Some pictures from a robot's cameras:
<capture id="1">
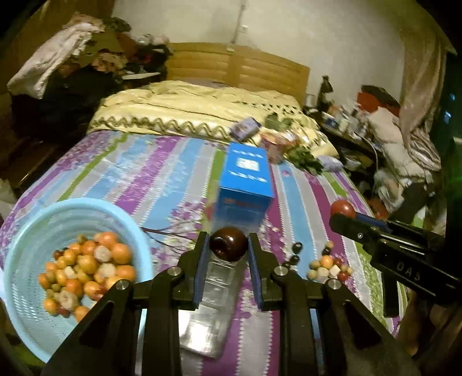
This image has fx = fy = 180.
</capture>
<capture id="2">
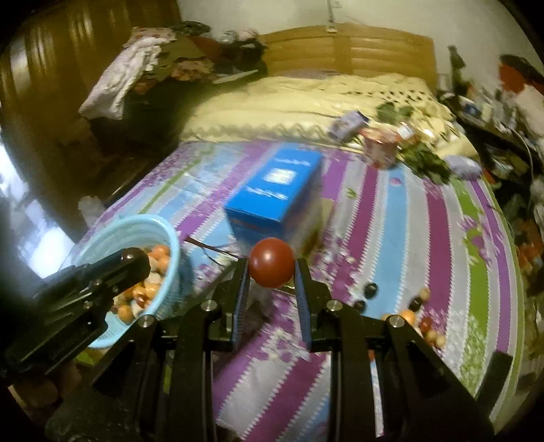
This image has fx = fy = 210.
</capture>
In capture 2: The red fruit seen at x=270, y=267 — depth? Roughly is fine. Around 4 inches
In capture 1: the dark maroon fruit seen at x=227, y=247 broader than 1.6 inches Nope
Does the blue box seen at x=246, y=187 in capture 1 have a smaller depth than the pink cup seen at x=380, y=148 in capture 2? Yep
